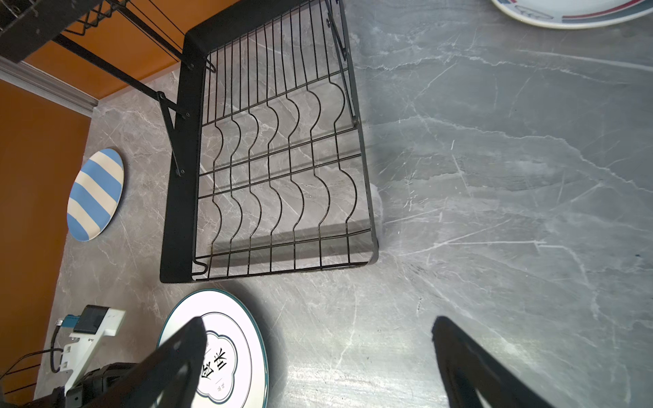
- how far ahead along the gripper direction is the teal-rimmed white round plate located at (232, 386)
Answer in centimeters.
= 11.3
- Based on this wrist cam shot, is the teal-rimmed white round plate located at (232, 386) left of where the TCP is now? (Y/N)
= Y
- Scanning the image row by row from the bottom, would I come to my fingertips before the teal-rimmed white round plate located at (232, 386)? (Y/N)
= N
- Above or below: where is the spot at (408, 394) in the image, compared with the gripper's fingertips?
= below
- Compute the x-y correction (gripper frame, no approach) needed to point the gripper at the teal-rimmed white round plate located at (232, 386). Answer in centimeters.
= 12.3 left, 27.1 down
